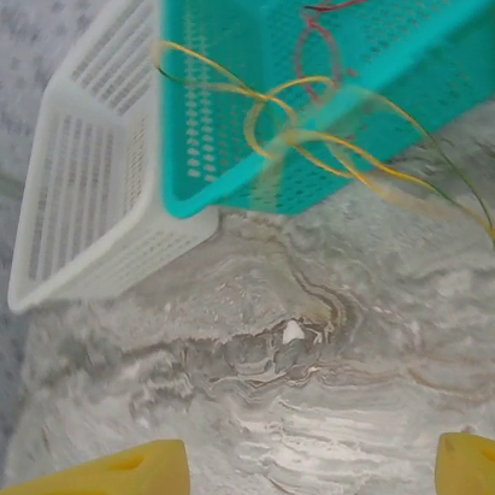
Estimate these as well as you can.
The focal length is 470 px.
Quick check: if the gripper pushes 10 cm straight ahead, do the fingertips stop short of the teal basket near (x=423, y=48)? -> yes
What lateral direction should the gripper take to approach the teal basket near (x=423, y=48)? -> right
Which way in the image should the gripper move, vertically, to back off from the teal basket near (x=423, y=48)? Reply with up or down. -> down
